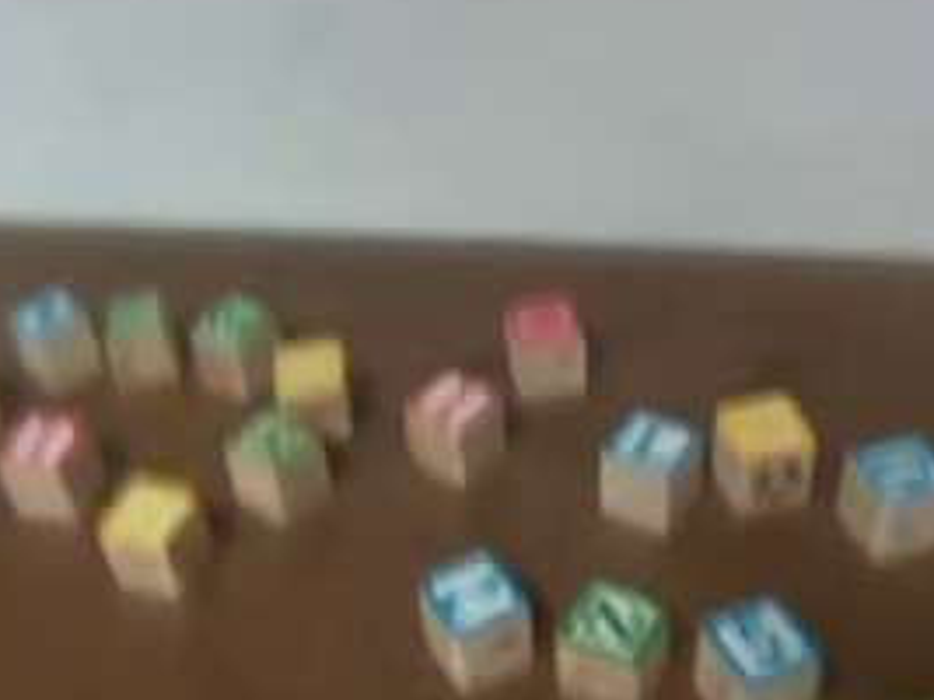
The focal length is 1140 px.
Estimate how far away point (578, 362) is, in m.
0.503
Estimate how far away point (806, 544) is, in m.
0.440
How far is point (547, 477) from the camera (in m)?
0.479
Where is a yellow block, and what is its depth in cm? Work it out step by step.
Pixel: (764, 428)
Endpoints: (718, 432), (805, 421)
Size in pixels = √((805 − 718)² + (432 − 421)²) = 88 px
Actual size ≈ 3.4 cm
Distance from the camera = focal length × actual size ÷ size in pixels = 1140 × 3.4 ÷ 88 = 44.0 cm
